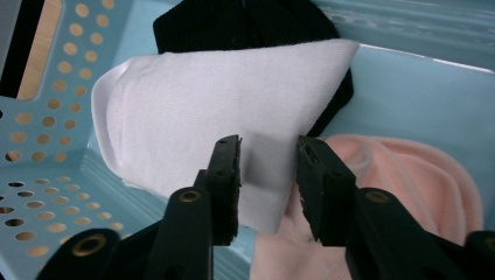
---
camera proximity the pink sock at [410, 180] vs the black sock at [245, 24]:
the pink sock
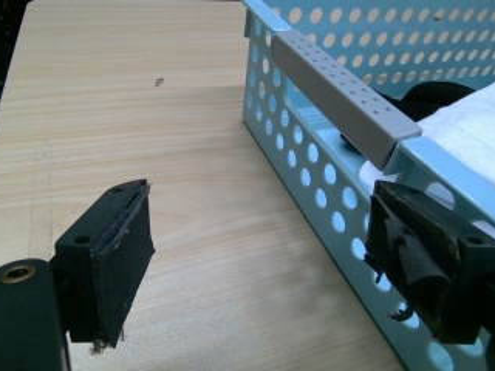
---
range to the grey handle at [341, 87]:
0.116 metres
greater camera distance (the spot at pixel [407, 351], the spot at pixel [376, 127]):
the spot at pixel [407, 351]
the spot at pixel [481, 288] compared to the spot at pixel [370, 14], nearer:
the spot at pixel [481, 288]
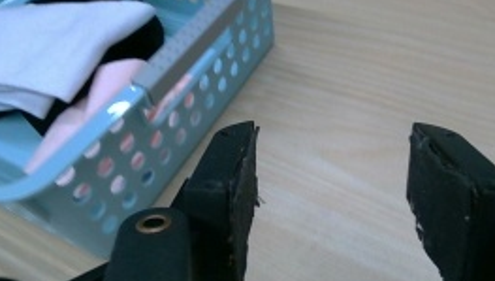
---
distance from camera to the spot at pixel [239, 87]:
0.284 metres
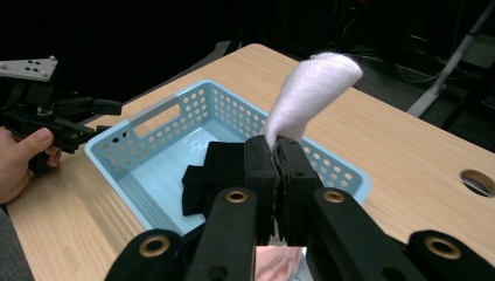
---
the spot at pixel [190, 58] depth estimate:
1.367 metres
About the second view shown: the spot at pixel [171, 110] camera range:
0.244 metres
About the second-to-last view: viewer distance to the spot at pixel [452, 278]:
0.075 metres
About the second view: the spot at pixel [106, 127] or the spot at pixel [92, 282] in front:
the spot at pixel [92, 282]
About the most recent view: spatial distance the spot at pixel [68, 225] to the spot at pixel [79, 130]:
0.126 metres
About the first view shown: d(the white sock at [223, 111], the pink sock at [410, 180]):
0.086 metres
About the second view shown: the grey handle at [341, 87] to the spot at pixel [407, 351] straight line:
0.104 metres
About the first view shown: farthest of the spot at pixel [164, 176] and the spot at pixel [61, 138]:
the spot at pixel [61, 138]
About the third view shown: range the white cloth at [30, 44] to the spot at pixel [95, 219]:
0.147 metres
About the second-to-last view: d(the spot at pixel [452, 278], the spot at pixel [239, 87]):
0.223 metres
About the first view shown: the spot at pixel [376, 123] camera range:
0.130 metres
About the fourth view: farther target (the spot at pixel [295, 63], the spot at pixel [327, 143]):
the spot at pixel [295, 63]
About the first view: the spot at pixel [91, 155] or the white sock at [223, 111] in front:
the white sock at [223, 111]
